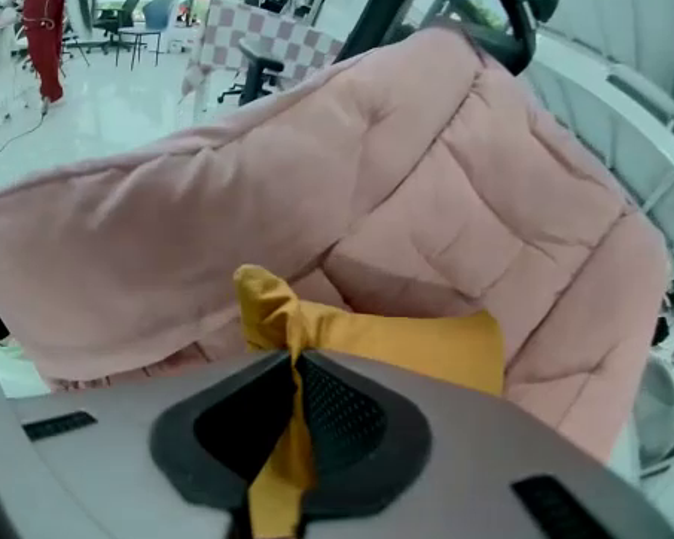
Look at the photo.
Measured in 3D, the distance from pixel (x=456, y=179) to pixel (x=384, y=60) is 21.1 cm.
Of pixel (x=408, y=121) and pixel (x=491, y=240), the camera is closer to pixel (x=408, y=121).
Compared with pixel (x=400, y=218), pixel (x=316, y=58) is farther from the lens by 50.3 cm.
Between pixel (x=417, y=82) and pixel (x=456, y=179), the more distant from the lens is pixel (x=456, y=179).
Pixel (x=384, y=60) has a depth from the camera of 22.9 cm.
